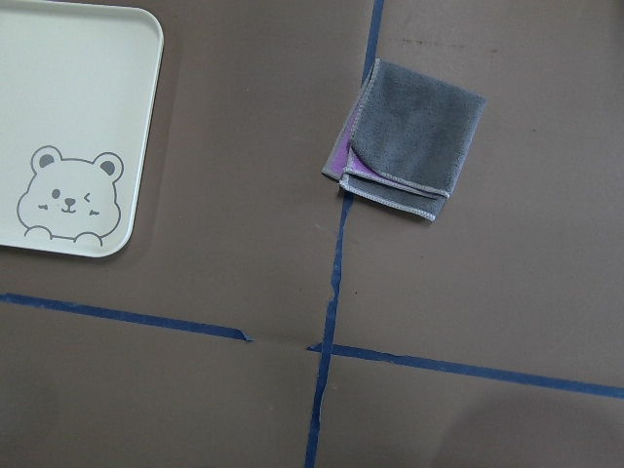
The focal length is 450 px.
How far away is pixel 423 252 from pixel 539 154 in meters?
0.15

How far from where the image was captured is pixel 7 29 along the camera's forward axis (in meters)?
0.50

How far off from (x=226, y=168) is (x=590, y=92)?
0.38 m

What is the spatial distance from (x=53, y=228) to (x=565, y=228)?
519mm

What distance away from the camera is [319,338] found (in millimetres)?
442

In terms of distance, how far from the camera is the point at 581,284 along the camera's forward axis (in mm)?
434

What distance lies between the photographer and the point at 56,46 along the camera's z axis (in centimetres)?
49.2

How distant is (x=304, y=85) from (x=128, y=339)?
0.32 meters

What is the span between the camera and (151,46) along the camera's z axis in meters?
0.48

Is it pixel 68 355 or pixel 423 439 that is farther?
pixel 68 355

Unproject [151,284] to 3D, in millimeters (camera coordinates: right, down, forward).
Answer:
(-164, 52, 458)

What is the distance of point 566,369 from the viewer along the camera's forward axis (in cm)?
42.6

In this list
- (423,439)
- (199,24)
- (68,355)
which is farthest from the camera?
(199,24)

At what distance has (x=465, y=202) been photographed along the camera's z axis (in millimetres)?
449

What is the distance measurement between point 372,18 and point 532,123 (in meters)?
0.20

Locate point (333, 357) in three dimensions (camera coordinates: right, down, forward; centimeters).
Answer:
(2.0, 12.2, 44.0)

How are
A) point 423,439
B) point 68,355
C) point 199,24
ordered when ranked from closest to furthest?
point 423,439 < point 68,355 < point 199,24

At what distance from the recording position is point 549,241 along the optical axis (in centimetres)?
44.1

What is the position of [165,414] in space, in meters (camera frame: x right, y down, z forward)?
(-0.145, 0.179, 0.442)

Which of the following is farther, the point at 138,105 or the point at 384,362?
the point at 138,105

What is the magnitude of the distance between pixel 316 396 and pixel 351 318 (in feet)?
0.27

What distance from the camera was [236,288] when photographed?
0.45 meters
